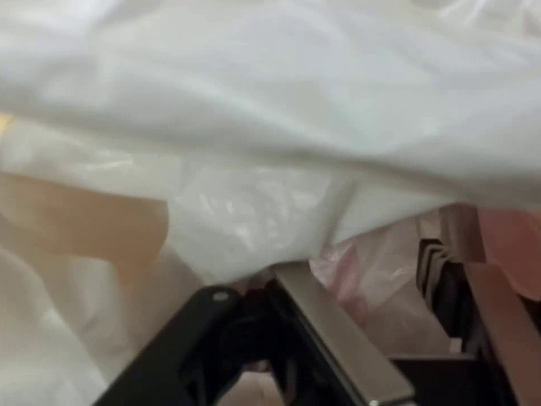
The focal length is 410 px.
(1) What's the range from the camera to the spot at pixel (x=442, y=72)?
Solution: The depth is 0.13 m.
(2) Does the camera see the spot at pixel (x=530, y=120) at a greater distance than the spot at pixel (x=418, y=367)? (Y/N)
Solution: Y
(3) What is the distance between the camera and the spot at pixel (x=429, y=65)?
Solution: Estimated at 0.13 m.
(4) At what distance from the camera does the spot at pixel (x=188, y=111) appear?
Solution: I'd say 0.13 m.
